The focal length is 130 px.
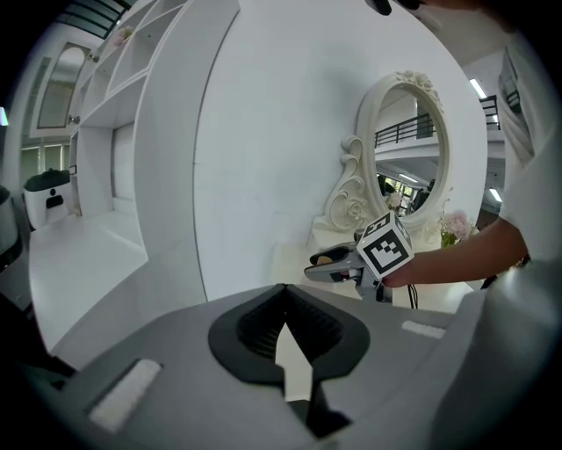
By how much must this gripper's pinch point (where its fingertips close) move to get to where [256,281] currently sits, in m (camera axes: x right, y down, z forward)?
(-0.129, 0.224, 0.487)

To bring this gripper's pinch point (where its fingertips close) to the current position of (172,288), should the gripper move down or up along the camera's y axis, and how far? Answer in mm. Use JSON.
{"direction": "down", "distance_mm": 195}

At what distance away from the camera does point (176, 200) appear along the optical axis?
0.38 metres

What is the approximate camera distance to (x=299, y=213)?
475 mm

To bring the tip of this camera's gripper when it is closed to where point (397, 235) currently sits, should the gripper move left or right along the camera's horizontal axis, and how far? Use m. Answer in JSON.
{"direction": "right", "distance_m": 0.149}

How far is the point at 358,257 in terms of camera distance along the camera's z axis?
8.31 inches

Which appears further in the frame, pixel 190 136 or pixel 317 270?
pixel 190 136

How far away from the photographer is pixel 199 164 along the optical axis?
0.42 meters

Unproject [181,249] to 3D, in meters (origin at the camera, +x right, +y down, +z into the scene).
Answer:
(-0.392, 0.099, 0.439)

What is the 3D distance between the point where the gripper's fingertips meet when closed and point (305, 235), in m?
0.40

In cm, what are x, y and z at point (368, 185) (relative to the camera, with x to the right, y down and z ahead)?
(28.3, -12.4, 38.3)

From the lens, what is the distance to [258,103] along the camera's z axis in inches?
13.77

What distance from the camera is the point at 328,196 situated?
447mm

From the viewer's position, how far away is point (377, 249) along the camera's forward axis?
0.549 feet

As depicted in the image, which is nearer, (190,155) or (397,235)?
(397,235)

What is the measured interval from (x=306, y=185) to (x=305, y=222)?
0.14 metres

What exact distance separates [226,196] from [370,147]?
520 mm

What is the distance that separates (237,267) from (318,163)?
1.774 ft

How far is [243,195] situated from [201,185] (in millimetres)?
176

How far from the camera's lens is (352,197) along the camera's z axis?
40.8 centimetres

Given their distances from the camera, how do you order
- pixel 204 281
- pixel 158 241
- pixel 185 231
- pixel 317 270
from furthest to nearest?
pixel 204 281, pixel 185 231, pixel 158 241, pixel 317 270

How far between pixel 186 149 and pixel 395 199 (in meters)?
0.95

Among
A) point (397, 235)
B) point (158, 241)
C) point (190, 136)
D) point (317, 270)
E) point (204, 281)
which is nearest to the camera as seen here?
point (397, 235)

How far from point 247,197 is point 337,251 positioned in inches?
13.68

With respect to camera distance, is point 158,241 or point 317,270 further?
point 158,241

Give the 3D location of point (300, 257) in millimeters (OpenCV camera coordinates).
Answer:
(67, 121, 467)

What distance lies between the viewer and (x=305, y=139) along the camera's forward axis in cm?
38.8
